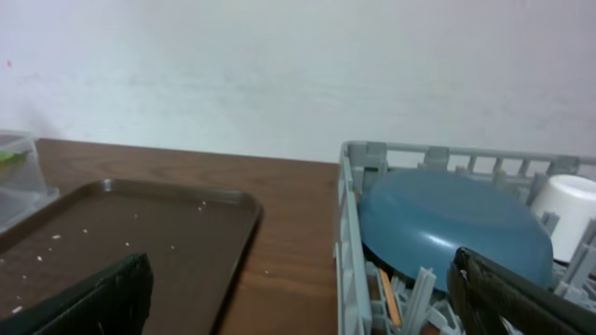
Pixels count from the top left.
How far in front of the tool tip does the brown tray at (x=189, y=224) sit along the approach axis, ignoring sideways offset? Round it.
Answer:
For the fingertips to be even with the brown tray at (x=189, y=224), the arm must advance 11 inches.
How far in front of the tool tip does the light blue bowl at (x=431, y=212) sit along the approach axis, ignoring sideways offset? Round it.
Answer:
For the fingertips to be even with the light blue bowl at (x=431, y=212), the arm must advance 7 inches.
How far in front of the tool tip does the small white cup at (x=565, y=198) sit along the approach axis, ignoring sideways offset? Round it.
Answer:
For the fingertips to be even with the small white cup at (x=565, y=198), the arm must advance 9 inches.
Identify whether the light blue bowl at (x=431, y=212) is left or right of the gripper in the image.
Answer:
In the photo, the light blue bowl at (x=431, y=212) is found to the right of the gripper.
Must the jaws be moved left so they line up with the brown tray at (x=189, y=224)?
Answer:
Yes.
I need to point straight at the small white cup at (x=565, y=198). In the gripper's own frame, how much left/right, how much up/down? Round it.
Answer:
To line the gripper up with the small white cup at (x=565, y=198) in its own frame, it should move 12 inches right and 4 inches down.
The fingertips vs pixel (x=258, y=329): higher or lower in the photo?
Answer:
In the photo, the fingertips appear higher than pixel (x=258, y=329).
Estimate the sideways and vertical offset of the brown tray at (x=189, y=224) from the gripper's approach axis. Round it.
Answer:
In the tool frame, pointing the fingers straight at the brown tray at (x=189, y=224) calls for a shift of 6 inches left and 7 inches down.
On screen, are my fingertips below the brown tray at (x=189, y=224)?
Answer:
Yes.
